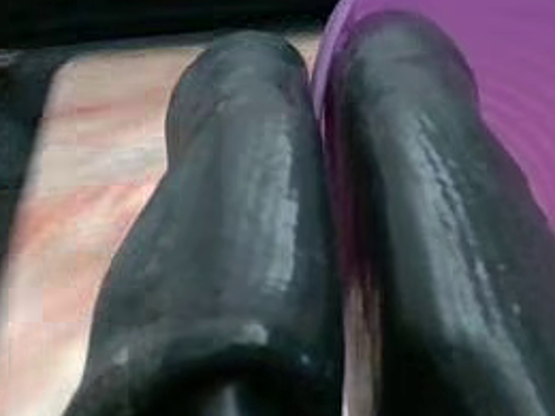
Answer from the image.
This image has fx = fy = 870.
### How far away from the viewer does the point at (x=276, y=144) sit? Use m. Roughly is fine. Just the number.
0.07

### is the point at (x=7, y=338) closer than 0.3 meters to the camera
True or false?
False

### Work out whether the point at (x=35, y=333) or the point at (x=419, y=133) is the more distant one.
point at (x=35, y=333)

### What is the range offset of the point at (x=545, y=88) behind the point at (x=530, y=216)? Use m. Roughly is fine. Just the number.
0.06

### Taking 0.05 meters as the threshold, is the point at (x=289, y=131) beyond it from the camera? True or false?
True

